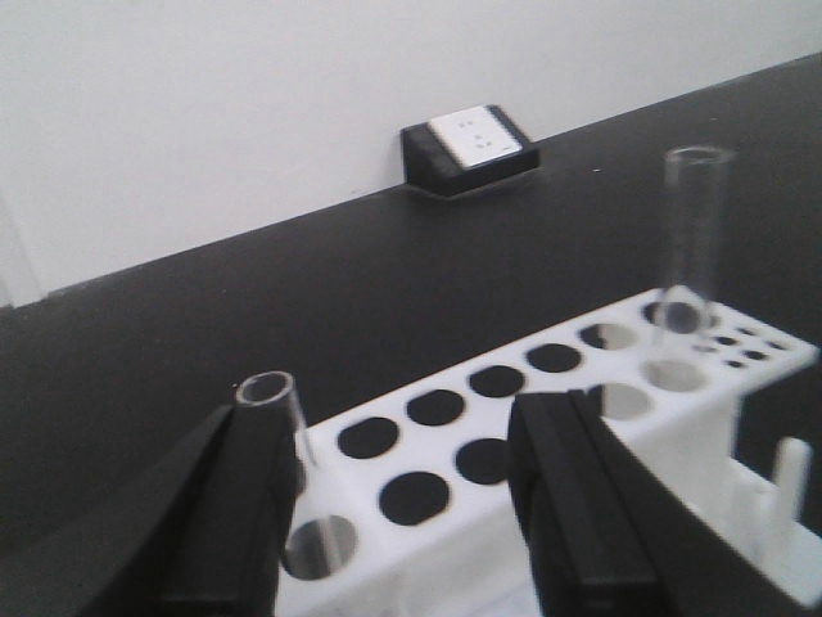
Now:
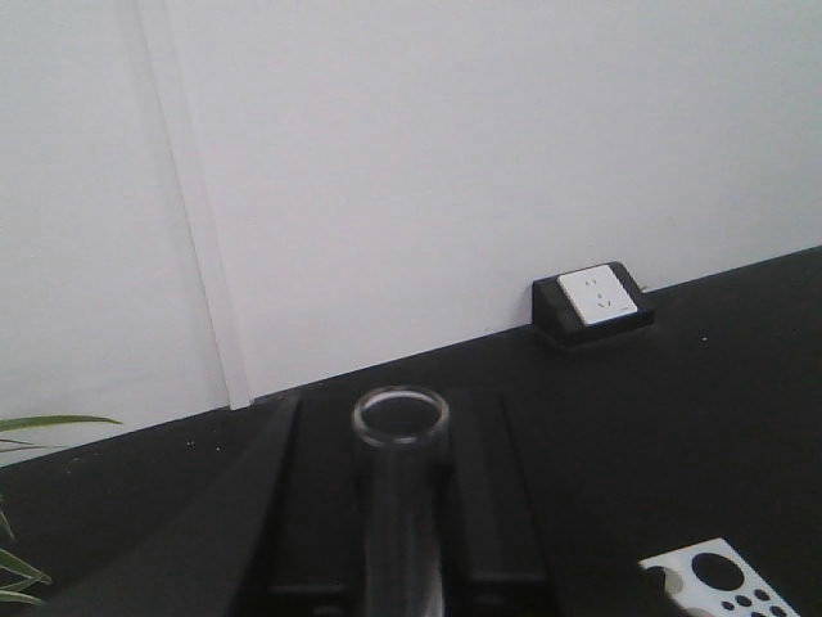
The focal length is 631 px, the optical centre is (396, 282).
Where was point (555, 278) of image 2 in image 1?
[425, 123]
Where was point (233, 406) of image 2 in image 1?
[16, 302]
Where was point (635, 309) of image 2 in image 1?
[517, 147]
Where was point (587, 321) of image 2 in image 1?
[466, 164]
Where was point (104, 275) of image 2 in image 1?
out of view
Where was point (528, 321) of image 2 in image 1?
[402, 180]
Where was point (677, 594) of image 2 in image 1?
[621, 345]
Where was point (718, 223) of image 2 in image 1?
[595, 61]
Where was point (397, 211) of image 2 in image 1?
[213, 25]
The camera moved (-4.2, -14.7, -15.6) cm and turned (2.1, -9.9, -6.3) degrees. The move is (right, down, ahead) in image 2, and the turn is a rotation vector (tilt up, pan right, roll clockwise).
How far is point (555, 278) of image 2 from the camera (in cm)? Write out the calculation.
Match in image 1: (425, 123)
Lens distortion: small
Corrected for the turn = (425, 123) rotated by (-2.1, 9.9, 6.3) degrees = (552, 154)
Disparity in y = 154 − 278 = -124 px
Pixels from centre = 154 − 282 = -128 px
Depth = (focal length × move down − pixels from centre × move ahead) / disparity = (631 × (-14.7) − (-128) × (-15.6)) / (-124) = (-9275.7 − 1996.8) / (-124) = -11272.5 / (-124) = 90.9 cm
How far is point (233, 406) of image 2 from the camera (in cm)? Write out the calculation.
Match in image 1: (16, 302)
Lens distortion: small
Corrected for the turn = (16, 302) rotated by (-2.1, 9.9, 6.3) degrees = (150, 290)
Disparity in y = 290 − 406 = -116 px
Pixels from centre = 290 − 282 = 8 px
Depth = (focal length × move down − pixels from centre × move ahead) / disparity = (631 × (-14.7) − 8 × (-15.6)) / (-116) = (-9275.7 − (-124.8)) / (-116) = -9150.9 / (-116) = 78.9 cm
